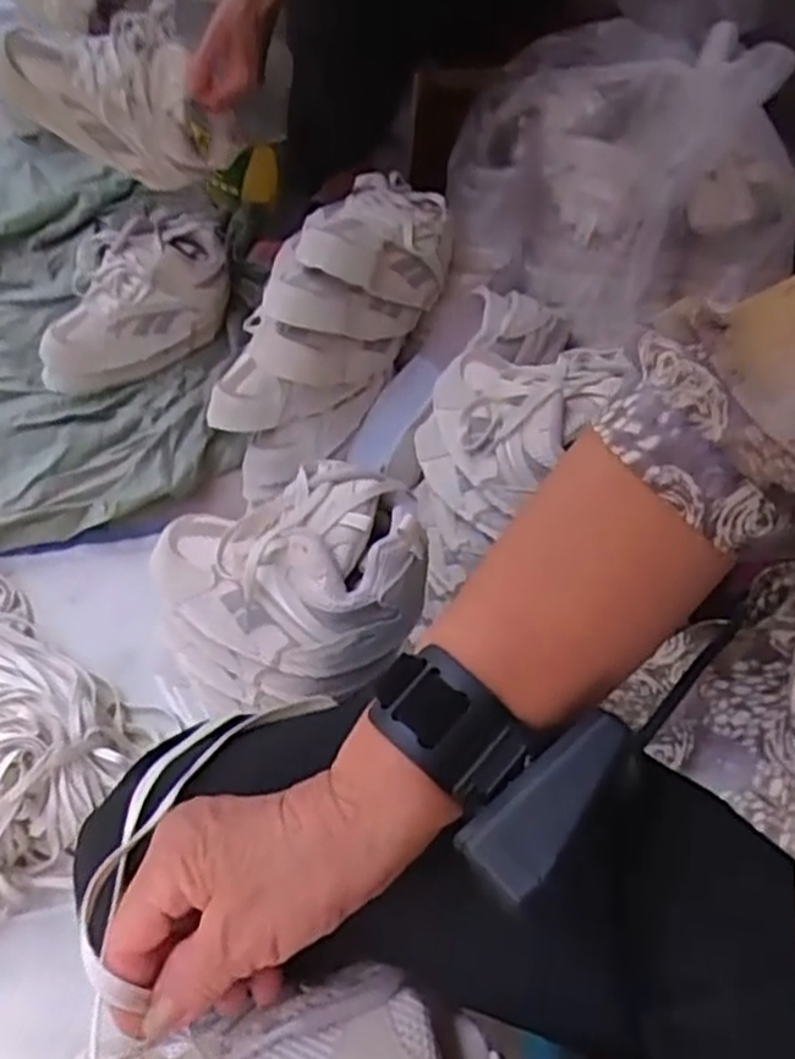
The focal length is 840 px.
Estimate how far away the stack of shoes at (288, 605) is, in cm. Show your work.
Edges: (151, 575), (427, 575)
Real size ≈ 19.5 cm
Size in the image = 427 - 151 = 276 px
Distance = focal length × real size / size in the image = 840 × 19.5 / 276 = 59.3 cm
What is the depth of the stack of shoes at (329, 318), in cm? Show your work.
Edges: (431, 193), (246, 499)
Real size ≈ 36.1 cm
Size in the image = √((431 - 246)² + (499 - 193)²) = 358 px
Distance = focal length × real size / size in the image = 840 × 36.1 / 358 = 84.7 cm
